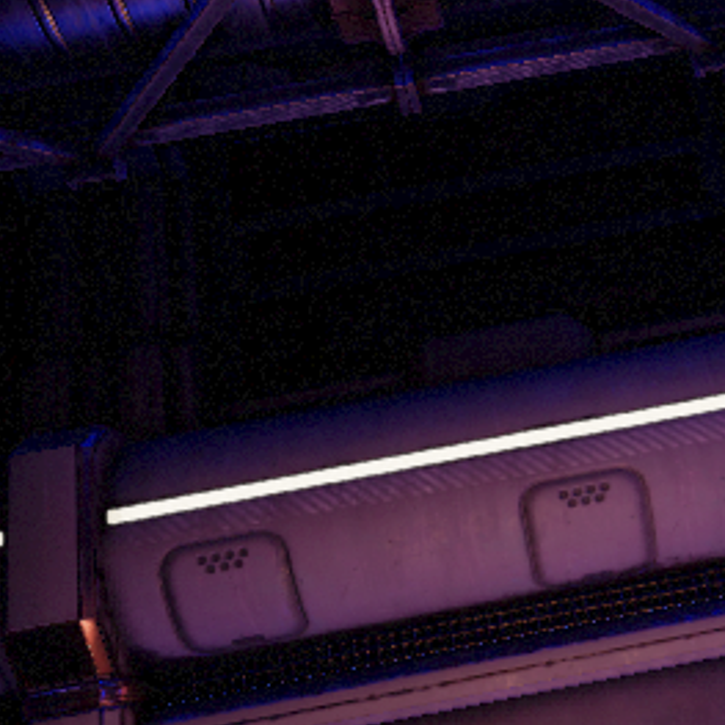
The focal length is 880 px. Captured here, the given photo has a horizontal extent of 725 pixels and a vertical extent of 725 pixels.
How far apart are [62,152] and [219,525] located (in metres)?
1.92

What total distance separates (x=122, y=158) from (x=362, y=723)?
9.45ft

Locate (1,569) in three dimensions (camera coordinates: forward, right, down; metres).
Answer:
(4.77, -1.71, 1.03)

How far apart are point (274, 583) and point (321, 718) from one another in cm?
72

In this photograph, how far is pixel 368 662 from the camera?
4.67 m

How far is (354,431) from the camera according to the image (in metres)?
4.72

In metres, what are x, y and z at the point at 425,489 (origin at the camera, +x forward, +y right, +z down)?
(4.44, 0.34, 0.64)

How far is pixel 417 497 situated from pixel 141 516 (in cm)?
143

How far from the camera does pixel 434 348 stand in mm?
5683

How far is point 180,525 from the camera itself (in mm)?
4677

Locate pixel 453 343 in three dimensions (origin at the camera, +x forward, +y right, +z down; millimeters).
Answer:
(5666, 616, -119)

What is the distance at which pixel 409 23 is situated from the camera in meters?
3.29

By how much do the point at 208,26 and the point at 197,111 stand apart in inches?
25.8

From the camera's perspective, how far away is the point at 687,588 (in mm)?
4400

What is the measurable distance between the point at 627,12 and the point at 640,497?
2.29m

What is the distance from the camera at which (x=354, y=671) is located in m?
4.64

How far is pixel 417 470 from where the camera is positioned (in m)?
4.51

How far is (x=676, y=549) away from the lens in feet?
14.1
